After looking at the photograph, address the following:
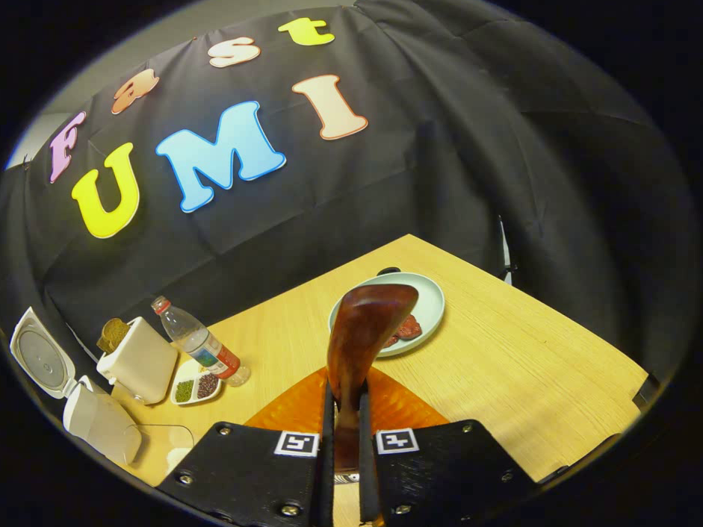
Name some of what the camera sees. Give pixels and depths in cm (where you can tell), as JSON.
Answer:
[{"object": "cooker", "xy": [98, 419]}, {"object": "pale green plate", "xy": [427, 307], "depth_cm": 35.6}, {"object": "small bottle", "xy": [199, 344], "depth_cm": 29.8}, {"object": "dark wooden spoon", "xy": [366, 329]}, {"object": "wooden table", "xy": [521, 366], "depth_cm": 20.6}]

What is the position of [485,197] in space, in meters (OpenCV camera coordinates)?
(0.387, -0.215, 0.590)

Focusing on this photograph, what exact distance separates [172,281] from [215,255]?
0.184 m

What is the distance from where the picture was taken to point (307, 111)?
56.0cm

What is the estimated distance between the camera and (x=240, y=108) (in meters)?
0.506

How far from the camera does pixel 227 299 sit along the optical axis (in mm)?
662

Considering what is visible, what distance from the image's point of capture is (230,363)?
0.333 meters

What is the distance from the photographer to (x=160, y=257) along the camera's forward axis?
564 mm

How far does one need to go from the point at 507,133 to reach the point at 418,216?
41.6 centimetres

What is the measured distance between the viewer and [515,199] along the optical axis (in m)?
0.511

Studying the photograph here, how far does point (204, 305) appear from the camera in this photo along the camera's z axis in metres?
0.645

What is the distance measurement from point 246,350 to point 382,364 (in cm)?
28.9

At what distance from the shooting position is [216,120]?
0.497 m

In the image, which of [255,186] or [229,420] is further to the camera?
[255,186]

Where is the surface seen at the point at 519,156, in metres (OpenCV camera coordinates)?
(0.448, -0.321, 0.459)

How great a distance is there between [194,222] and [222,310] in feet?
1.047

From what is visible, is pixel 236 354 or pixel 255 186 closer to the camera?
pixel 236 354

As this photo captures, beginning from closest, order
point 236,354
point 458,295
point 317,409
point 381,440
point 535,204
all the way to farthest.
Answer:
point 381,440, point 317,409, point 458,295, point 236,354, point 535,204
